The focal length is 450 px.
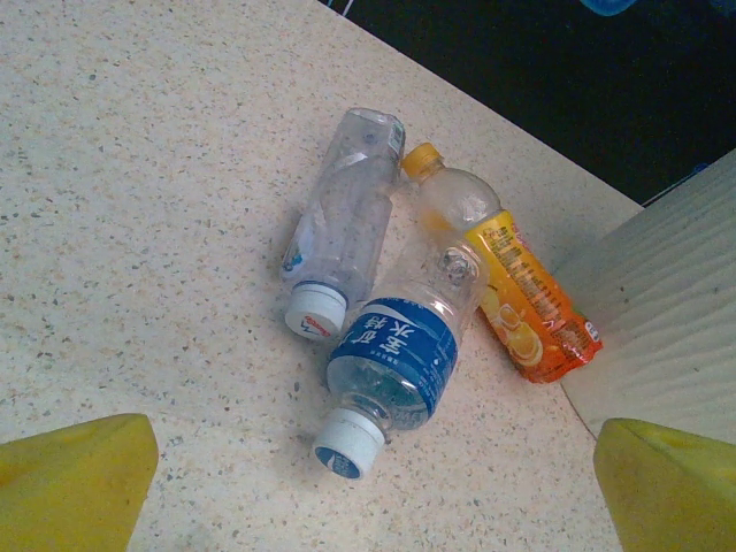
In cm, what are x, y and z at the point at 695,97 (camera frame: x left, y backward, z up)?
(-38.3, -51.8, 20.8)

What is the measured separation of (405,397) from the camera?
8.83 inches

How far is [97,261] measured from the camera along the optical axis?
23.1 centimetres

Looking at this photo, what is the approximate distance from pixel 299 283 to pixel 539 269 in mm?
182

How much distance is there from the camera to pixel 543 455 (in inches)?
12.86

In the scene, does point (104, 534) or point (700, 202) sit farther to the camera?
point (700, 202)

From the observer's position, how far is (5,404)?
0.185 m

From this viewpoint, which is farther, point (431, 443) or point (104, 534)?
point (431, 443)

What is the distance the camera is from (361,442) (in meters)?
0.210

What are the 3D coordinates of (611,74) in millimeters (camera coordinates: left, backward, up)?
(-276, -503, 228)

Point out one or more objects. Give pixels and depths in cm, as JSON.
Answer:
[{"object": "orange-label bottle", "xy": [523, 301], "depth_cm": 31.7}]

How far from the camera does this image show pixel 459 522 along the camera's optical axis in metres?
0.267

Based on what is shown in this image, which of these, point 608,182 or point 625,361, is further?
point 608,182

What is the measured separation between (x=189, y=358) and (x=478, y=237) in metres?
0.208

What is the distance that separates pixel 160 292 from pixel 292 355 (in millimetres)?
81

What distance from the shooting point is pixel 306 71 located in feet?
1.296

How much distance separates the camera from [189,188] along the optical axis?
0.917 feet

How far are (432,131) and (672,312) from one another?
27.2 centimetres
